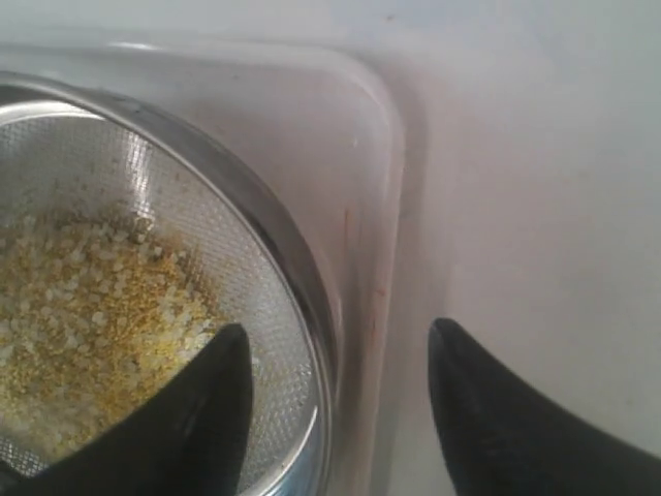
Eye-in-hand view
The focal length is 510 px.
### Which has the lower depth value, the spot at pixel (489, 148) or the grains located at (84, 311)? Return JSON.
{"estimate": "spot at pixel (489, 148)"}

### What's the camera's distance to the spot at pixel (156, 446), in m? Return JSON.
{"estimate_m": 0.071}

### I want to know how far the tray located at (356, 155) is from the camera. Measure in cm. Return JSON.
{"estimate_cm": 17.8}

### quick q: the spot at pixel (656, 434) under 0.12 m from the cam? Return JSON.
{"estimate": false}

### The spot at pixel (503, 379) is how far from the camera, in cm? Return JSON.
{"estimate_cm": 8.8}

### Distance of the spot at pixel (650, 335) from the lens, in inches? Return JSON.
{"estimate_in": 6.9}

